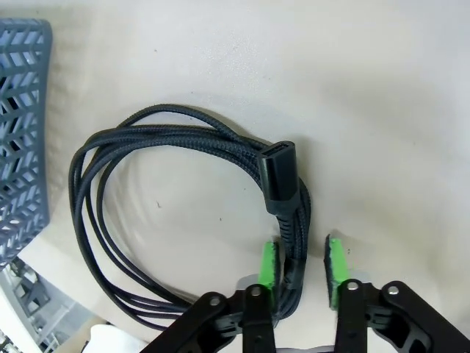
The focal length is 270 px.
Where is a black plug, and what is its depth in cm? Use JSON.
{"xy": [276, 159], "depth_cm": 11.8}
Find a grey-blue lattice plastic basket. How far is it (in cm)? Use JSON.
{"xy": [15, 165], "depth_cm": 15.9}
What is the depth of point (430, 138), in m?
0.12
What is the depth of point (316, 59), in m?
0.12
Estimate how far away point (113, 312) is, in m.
0.26
